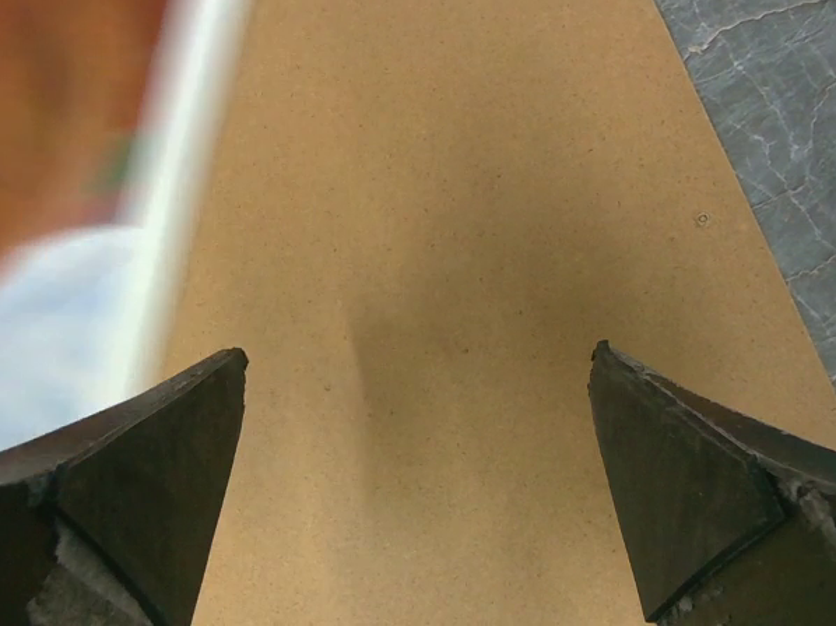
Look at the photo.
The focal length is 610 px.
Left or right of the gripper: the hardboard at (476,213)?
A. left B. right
B
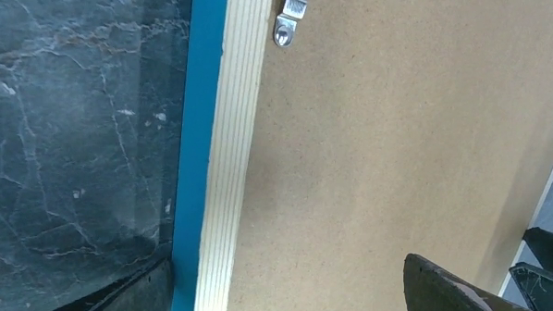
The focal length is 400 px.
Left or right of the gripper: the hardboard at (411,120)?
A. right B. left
A
